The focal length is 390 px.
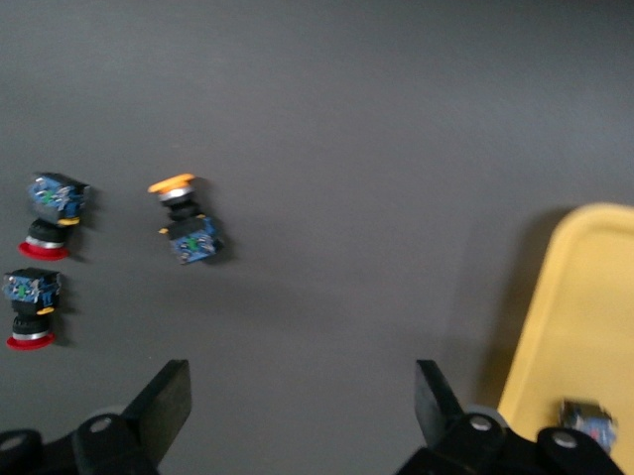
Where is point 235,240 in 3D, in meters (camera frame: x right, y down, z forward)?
(-0.077, 0.003, 0.365)

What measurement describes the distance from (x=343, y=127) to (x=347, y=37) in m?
0.073

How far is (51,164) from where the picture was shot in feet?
1.212

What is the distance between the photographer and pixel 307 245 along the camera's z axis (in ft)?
1.176

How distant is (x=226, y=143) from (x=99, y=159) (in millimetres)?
126

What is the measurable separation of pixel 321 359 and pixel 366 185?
0.176m

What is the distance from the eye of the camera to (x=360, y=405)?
15.20 inches

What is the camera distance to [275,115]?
0.337 m

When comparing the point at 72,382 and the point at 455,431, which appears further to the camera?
the point at 72,382

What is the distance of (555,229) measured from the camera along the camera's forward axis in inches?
12.99

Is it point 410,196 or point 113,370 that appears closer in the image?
point 410,196

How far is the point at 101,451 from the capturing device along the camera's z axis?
9.5 cm

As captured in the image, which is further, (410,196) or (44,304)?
(44,304)

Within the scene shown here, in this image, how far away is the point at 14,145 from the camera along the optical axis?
370 millimetres

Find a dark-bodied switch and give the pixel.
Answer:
(585, 424)

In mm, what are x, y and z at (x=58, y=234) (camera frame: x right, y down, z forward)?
(-244, -3, 360)

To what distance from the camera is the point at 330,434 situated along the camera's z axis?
1.302ft

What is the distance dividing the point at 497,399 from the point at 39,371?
48.3cm
